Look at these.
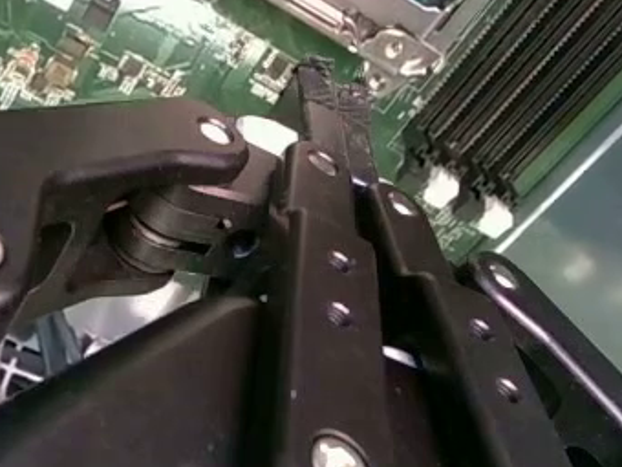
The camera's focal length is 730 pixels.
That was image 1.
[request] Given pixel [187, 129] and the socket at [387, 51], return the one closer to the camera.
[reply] pixel [187, 129]
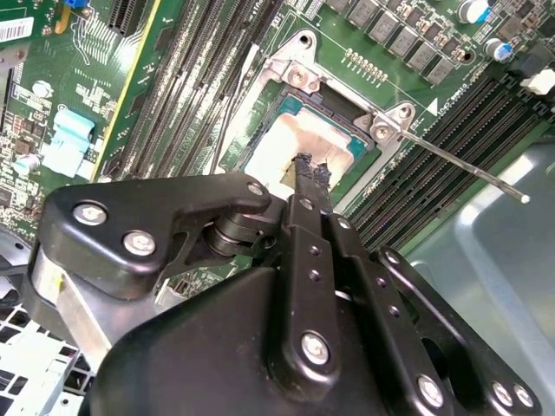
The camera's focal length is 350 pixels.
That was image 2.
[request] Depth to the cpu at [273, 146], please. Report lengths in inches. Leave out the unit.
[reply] 6.4
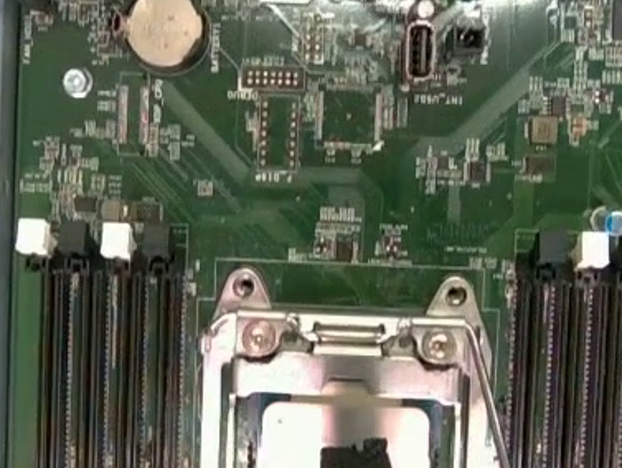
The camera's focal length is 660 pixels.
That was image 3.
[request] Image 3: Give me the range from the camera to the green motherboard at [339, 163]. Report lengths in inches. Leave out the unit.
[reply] 6.8
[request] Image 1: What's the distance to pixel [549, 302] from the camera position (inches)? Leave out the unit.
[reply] 4.9
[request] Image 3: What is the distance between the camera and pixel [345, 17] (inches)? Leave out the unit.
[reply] 6.7
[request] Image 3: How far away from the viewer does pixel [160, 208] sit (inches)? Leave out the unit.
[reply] 6.8
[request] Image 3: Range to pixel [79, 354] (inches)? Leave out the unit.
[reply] 6.8
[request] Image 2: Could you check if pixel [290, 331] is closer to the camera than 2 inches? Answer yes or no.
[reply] No.
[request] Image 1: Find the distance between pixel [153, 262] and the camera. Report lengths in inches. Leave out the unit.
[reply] 4.5
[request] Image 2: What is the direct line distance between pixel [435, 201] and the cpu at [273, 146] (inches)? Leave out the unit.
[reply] 3.6
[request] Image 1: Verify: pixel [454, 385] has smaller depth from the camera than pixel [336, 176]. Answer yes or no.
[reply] Yes.
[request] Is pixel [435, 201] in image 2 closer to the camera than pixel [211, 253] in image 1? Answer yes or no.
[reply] No.
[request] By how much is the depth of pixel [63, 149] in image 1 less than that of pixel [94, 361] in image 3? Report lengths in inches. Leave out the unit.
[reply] 3.4
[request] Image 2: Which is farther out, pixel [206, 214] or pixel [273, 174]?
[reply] pixel [273, 174]
